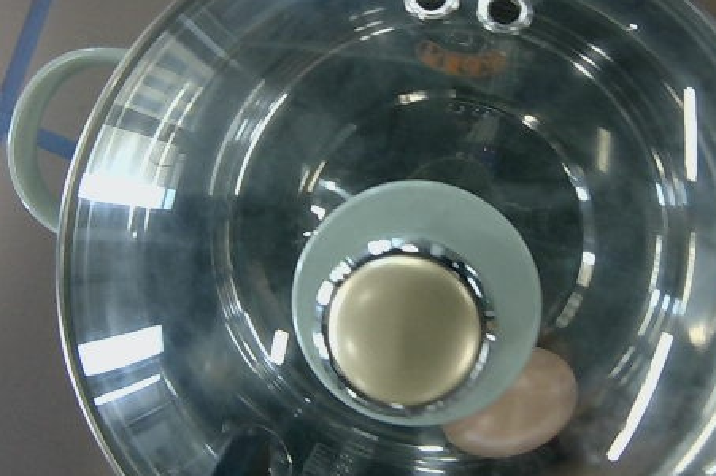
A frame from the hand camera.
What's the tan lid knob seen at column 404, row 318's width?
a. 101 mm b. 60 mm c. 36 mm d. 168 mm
c
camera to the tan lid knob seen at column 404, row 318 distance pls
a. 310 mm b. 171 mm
b
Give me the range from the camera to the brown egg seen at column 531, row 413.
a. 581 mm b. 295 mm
b
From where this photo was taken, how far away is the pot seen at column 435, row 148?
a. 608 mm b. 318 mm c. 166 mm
b
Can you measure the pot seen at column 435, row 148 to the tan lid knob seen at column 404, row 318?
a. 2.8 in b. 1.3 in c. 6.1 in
c
